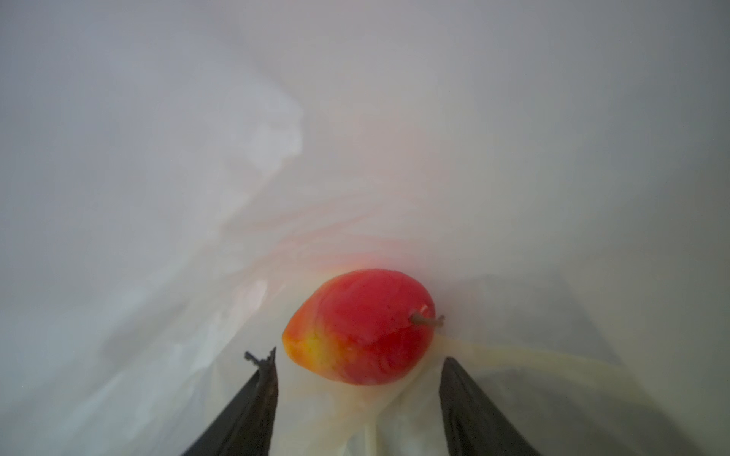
fingertips—the glossy red-yellow mango-like fruit @ [358, 353] distance? Tell me briefly. Around 1 centimeter, I'd say.
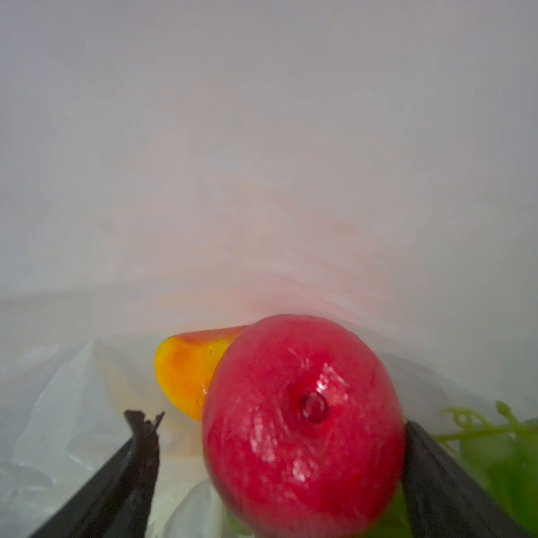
fingertips—the red fruit @ [302, 415] distance? Tell me briefly. Around 2 centimeters, I'd say.
